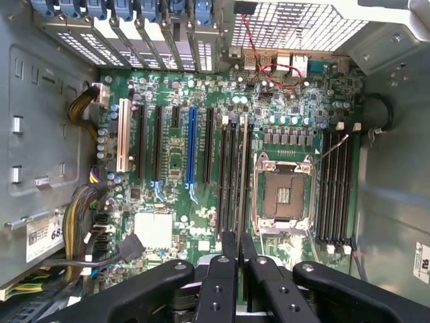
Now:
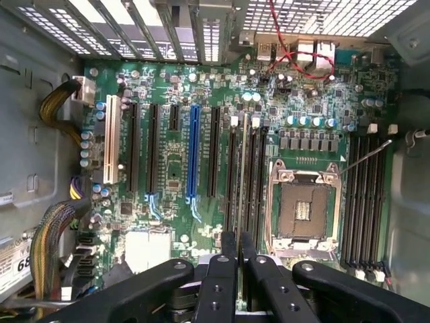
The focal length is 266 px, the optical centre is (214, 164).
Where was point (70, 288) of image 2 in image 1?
[91, 256]
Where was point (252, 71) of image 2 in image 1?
[240, 79]
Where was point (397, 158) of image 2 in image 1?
[363, 151]
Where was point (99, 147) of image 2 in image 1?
[113, 142]
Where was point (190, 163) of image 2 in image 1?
[189, 156]
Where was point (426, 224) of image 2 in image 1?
[381, 204]
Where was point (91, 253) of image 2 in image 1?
[105, 230]
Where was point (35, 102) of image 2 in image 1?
[64, 105]
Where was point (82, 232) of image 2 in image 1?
[98, 213]
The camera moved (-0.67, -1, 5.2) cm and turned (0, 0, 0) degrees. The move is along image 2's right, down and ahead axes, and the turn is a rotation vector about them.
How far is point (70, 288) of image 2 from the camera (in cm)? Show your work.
In image 1: (91, 256)
Lens distortion: small
With the camera's turn undone = (91, 256) rotated by (0, 0, 0) degrees = (91, 256)
Parallax in y = 256 - 288 = -32 px
Pixels from centre = 256 - 164 = 92 px
Depth = (focal length × move down - pixels from centre × move ahead) / parallax = (266 × (-1) - 92 × 5.2) / (-32) = (-266 - 478.4) / (-32) = -744.4 / (-32) = 23.3 cm
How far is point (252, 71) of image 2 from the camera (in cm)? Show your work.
In image 1: (240, 79)
Lens distortion: small
With the camera's turn undone = (240, 79) rotated by (0, 0, 0) degrees = (240, 79)
Parallax in x = 240 - 252 = -12 px
Pixels from centre = 240 - 214 = 26 px
Depth = (focal length × move right - pixels from centre × move ahead) / parallax = (266 × (-0.67) - 26 × 5.2) / (-12) = (-178.22 - 135.2) / (-12) = -313.42 / (-12) = 26.1 cm
